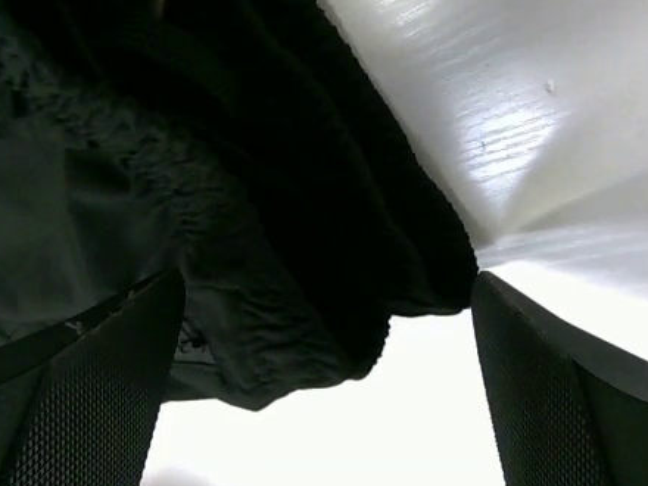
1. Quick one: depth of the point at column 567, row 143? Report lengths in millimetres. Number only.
125
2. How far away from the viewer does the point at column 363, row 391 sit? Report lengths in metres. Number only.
0.234
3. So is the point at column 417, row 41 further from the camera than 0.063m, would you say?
Yes
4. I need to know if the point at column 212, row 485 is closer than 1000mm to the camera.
Yes
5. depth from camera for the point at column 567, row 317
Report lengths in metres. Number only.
0.159
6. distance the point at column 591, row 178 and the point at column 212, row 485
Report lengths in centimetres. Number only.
36.2
